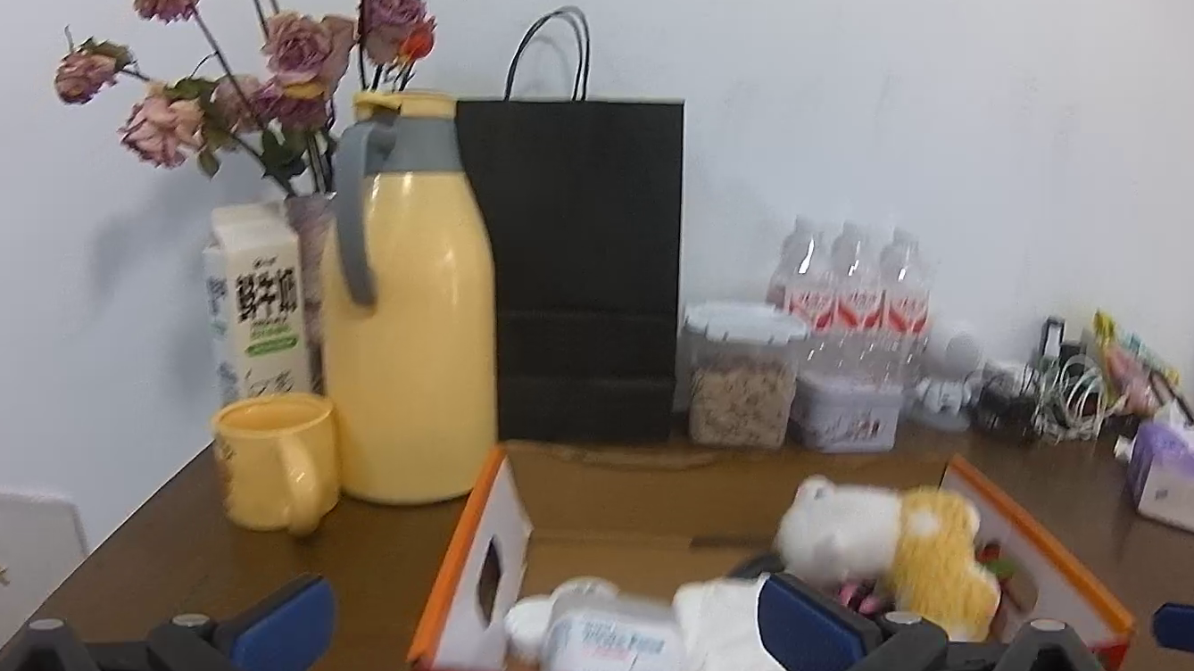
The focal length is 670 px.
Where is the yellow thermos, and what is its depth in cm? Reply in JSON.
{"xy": [410, 319], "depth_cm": 47.5}
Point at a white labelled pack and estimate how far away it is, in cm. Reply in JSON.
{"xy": [616, 645], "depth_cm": 27.7}
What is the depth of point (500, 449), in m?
0.436
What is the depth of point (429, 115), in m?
0.461
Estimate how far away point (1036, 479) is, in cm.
55.6
